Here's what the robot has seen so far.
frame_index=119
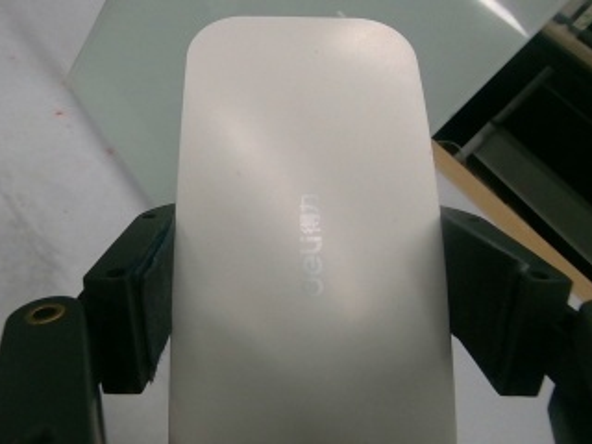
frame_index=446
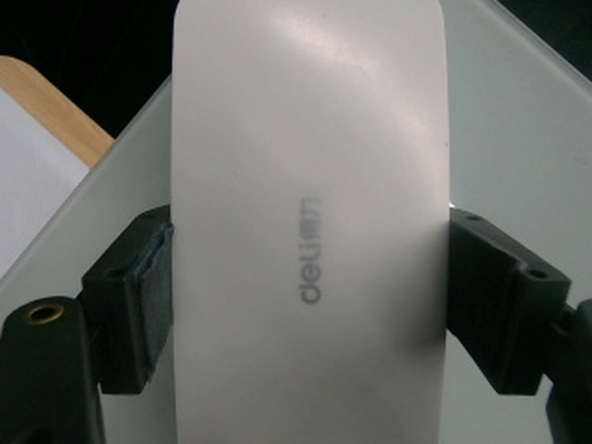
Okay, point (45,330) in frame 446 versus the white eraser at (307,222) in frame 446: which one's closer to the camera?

That would be point (45,330) in frame 446.

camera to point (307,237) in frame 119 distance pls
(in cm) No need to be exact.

Roughly 9cm.

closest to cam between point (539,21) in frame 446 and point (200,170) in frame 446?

I'd say point (200,170) in frame 446.

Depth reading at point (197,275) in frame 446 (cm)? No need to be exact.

That's 9cm.

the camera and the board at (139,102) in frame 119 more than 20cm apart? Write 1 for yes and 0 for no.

1

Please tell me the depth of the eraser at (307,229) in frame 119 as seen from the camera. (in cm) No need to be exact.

It's 9cm away.

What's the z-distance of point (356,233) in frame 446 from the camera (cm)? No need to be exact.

9cm from the camera.

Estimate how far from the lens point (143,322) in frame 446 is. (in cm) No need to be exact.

Maybe 7cm.

